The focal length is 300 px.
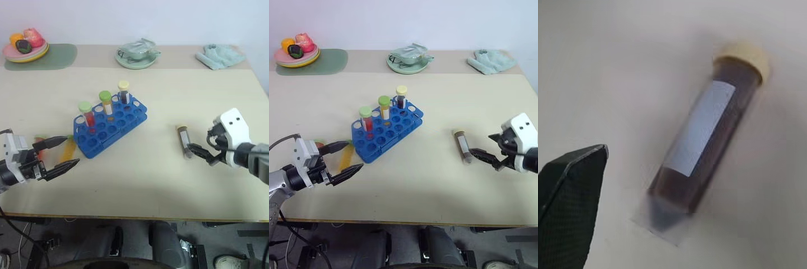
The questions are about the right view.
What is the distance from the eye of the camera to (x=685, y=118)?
0.188 metres

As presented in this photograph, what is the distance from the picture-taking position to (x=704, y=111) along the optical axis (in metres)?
0.166

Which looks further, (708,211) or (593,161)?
(708,211)

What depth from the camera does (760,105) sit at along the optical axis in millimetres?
185

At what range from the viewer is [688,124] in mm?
168

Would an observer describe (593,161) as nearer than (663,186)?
Yes

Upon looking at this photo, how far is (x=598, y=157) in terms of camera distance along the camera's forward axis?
9.4 cm

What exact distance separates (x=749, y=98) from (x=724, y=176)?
4.9cm

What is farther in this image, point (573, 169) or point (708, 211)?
point (708, 211)

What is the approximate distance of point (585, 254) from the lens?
0.082 meters

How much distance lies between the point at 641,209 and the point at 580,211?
0.090 metres

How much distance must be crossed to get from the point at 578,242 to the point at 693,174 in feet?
0.280

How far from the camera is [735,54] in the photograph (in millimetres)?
174

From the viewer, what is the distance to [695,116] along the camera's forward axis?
16.8 cm

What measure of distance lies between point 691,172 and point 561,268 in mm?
94

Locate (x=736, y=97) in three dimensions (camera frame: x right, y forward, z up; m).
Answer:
(0.036, 0.167, 0.021)

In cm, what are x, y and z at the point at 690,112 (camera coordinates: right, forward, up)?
(1.1, 18.9, 1.4)

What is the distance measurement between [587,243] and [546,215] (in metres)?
0.024

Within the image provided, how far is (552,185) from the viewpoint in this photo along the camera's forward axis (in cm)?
6.8

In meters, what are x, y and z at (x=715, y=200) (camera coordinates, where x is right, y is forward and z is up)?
(0.024, 0.165, -0.036)
